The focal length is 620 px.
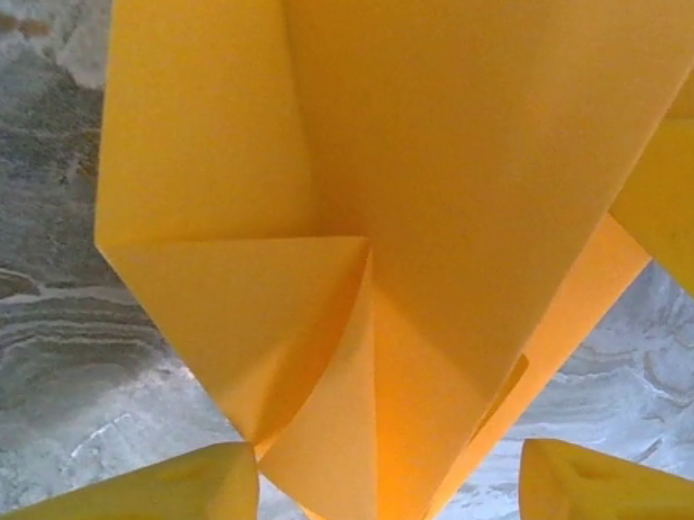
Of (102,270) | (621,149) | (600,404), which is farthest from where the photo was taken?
(600,404)

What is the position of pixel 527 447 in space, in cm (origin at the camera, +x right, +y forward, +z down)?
(2.6, 8.8, 2.7)

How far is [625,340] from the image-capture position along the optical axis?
0.19 m

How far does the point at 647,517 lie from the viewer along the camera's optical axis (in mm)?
69

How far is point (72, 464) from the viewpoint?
106 mm

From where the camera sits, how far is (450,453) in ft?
0.36

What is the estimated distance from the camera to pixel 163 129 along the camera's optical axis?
0.276ft

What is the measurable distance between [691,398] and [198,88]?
22.2 cm

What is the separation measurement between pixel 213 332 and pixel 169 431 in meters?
0.04

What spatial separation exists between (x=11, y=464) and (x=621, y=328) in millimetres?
160

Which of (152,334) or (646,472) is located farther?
(152,334)

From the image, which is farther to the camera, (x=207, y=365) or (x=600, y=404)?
(x=600, y=404)

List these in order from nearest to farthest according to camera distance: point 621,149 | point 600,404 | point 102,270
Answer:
point 621,149 < point 102,270 < point 600,404

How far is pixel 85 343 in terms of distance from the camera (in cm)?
9.9

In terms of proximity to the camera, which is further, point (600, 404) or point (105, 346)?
point (600, 404)

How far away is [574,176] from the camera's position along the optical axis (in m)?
0.07

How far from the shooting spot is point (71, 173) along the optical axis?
0.293 feet

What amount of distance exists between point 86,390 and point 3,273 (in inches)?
0.95

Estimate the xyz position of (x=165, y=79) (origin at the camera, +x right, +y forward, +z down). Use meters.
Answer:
(-0.024, 0.082, -0.024)

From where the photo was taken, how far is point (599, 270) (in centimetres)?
11.3

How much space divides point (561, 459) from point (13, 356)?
0.263ft

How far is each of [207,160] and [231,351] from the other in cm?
2.7

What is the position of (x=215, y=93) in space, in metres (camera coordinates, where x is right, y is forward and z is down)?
(-0.018, 0.086, -0.023)
